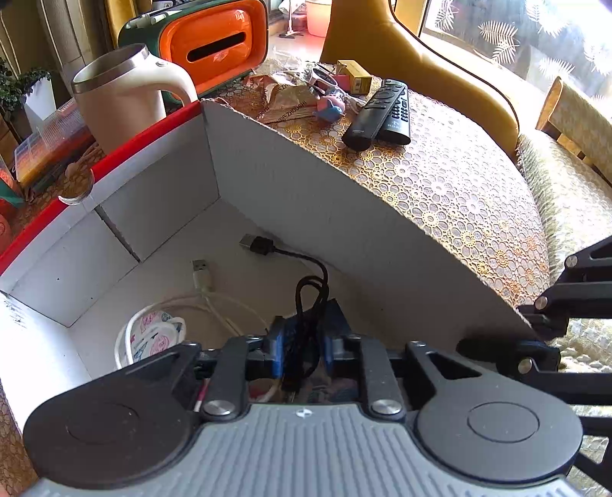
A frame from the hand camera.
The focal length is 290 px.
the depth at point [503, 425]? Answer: Around 4.4 centimeters.
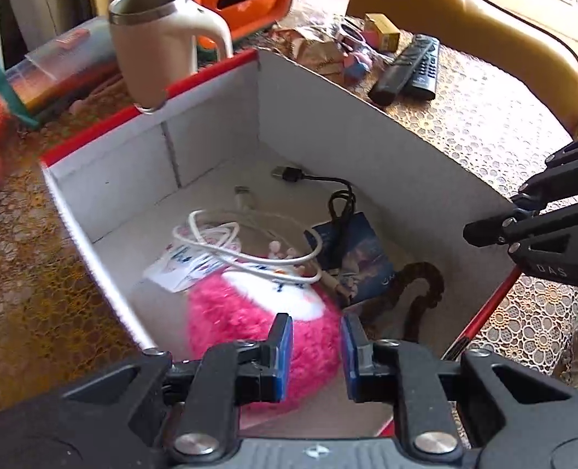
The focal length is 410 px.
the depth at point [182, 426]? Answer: Around 6.4 centimeters.
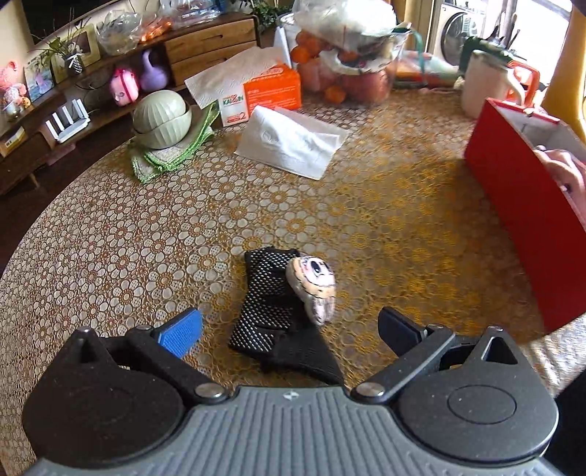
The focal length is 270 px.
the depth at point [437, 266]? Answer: Around 24.7 centimeters.
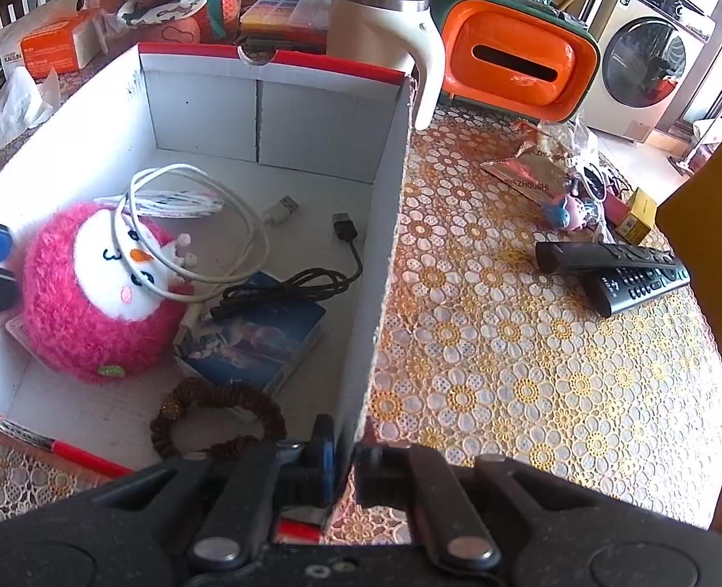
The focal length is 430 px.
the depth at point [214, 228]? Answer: Around 29.5 centimeters.
